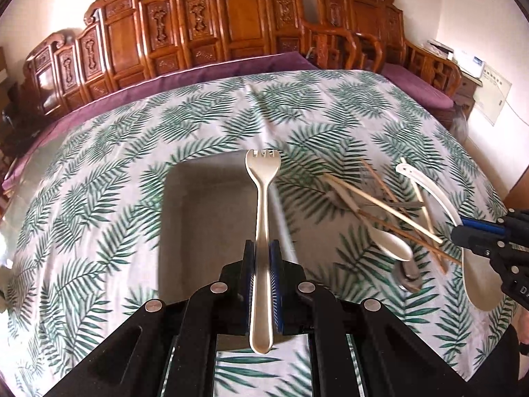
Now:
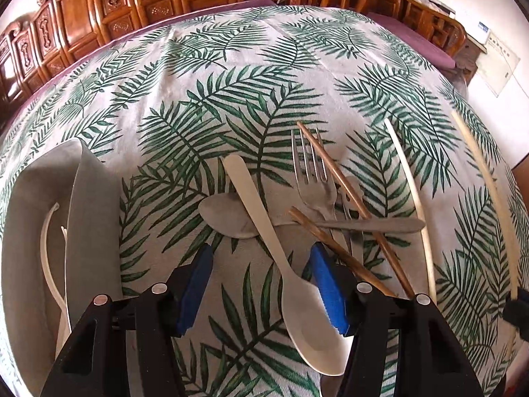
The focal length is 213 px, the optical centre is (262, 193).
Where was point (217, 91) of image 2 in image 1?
[308, 138]
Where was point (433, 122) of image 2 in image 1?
[428, 156]
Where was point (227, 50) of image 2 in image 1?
[302, 110]
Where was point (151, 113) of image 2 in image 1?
[269, 146]
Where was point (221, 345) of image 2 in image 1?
[343, 261]
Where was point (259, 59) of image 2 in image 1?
[325, 118]
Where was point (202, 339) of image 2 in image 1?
[333, 260]
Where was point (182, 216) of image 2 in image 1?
[312, 201]
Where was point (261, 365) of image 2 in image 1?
[364, 271]
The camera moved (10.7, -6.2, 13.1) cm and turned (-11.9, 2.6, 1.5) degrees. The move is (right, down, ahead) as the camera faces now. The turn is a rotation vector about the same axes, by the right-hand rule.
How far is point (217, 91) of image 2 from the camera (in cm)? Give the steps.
In image 1: (308, 138)
Lens distortion: too large to triangulate
Depth by eye ≈ 19.5 cm
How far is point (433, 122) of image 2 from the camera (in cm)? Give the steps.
In image 1: (428, 156)
Lens distortion: too large to triangulate
Depth by eye ≈ 18.4 cm
